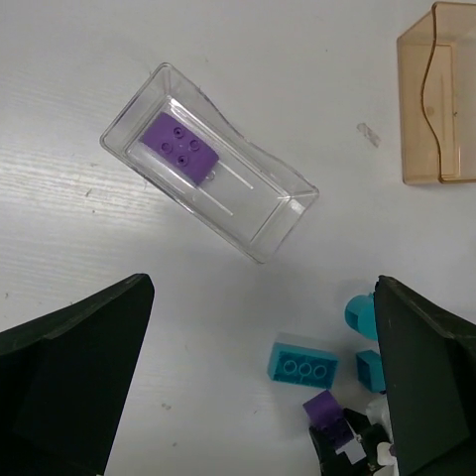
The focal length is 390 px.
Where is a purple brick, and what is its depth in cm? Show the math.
Position in the image: (168, 138)
Edges: (151, 124), (209, 171)
Apparent size = sqrt((209 - 151)^2 + (171 - 124)^2) = 75 px
Physical size: about 6.3 cm
Distance = focal length * physical size / apparent size = 390 * 6.3 / 75 = 32.8 cm
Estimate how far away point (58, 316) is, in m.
0.104
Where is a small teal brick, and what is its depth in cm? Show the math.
Position in the image: (300, 366)
Edges: (270, 360), (335, 372)
Apparent size = sqrt((335 - 270)^2 + (372 - 360)^2) = 66 px
Physical size: about 6.8 cm
Distance = focal length * physical size / apparent size = 390 * 6.8 / 66 = 40.2 cm
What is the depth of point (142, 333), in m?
0.144
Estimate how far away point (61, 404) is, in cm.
9.5
